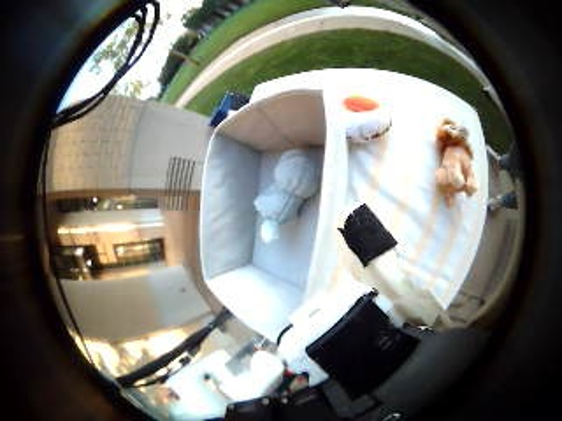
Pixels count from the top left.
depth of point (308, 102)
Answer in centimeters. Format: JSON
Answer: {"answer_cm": 14.0}
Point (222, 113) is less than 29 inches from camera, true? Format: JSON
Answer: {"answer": false}
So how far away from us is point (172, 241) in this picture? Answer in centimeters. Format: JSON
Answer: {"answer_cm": 396.2}
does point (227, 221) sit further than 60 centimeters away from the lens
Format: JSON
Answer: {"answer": false}
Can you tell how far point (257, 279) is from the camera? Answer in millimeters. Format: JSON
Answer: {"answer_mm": 306}
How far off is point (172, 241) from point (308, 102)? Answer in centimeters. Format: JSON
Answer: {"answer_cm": 570.4}
